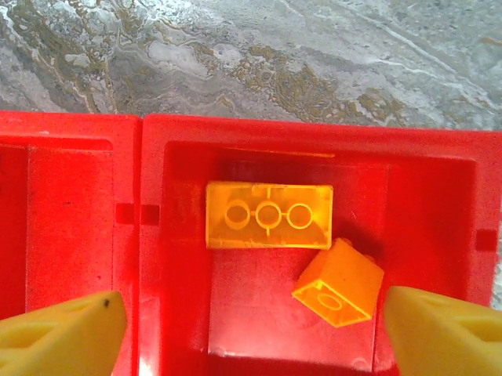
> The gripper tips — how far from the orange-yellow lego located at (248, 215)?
2.2 inches.
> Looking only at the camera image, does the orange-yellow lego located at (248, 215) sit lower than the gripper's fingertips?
No.
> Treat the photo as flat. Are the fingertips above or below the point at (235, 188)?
Below.
